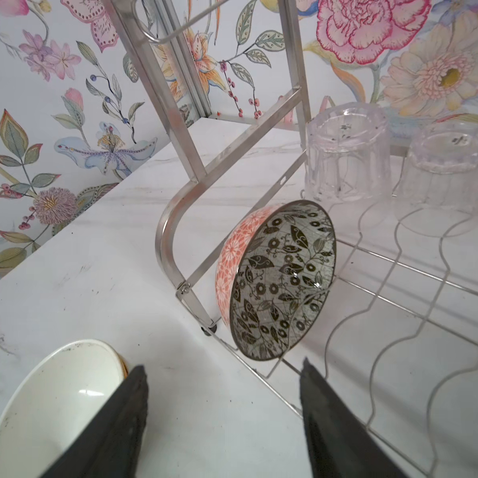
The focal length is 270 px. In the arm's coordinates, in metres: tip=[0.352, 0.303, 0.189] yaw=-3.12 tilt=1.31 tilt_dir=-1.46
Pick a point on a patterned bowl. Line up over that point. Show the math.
Patterned bowl: pixel (280, 274)
Where the gripper would land: (293, 465)
Offset right in the image: about 0.024 m (measured in the arm's xy plane; from this camera angle, the point appears left of the landing spot)
Offset up in the image: about 0.121 m
Image right, in the arm's axes = (cos(yaw), sin(yaw)) = (cos(-3.12), sin(-3.12)) = (-1.000, -0.022)
Image up, in the arm's axes = (-sin(yaw), cos(yaw)) = (0.022, -1.000)
Move = offset right * image right + offset up * image up = 0.024 * (-1.000, -0.022) + 0.121 * (0.022, -1.000) = (-0.021, -0.122) m
Goal = tip + move = (0.352, 0.303) + (-0.021, -0.122) = (0.331, 0.181) m
Distance to move = sqrt((-0.021)^2 + (-0.122)^2) = 0.124 m
Already lined up (within 0.02 m)? 0.124 >= 0.02, so no
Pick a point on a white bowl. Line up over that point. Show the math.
White bowl: pixel (65, 390)
Where the gripper would land: (293, 465)
Offset right in the image: about -0.199 m
Offset up in the image: about 0.056 m
Image right, in the arm's axes = (cos(yaw), sin(yaw)) = (cos(-3.12), sin(-3.12)) = (-1.000, -0.022)
Image up, in the arm's axes = (-sin(yaw), cos(yaw)) = (0.022, -1.000)
Move = offset right * image right + offset up * image up = -0.199 * (-1.000, -0.022) + 0.056 * (0.022, -1.000) = (0.200, -0.052) m
Goal = tip + move = (0.352, 0.303) + (0.200, -0.052) = (0.552, 0.251) m
Distance to move = sqrt(0.200^2 + (-0.052)^2) = 0.207 m
Already lined up (within 0.02 m)? 0.207 >= 0.02, so no
